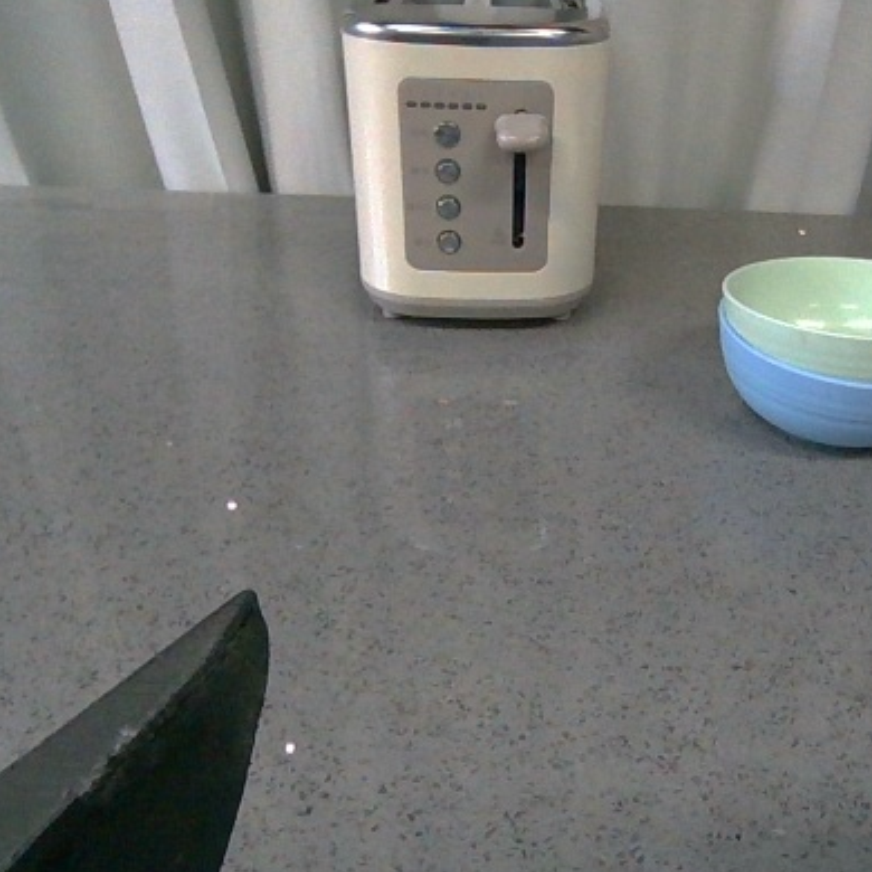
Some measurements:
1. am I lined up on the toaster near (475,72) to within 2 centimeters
no
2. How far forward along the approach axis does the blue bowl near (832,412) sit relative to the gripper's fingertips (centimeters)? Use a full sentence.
Moving straight along its axis, the tool tip reaches the level of the blue bowl near (832,412) after 30 centimeters.
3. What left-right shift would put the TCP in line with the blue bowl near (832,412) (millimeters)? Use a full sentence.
Seen from the wrist camera, the blue bowl near (832,412) is offset from the fingertips by 129 millimeters to the right.
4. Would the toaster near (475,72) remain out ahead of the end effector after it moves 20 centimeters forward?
yes
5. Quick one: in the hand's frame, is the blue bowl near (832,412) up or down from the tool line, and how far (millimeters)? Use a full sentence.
The gripper's vertical error to the blue bowl near (832,412), expressed in its own frame, is 134 millimeters down.
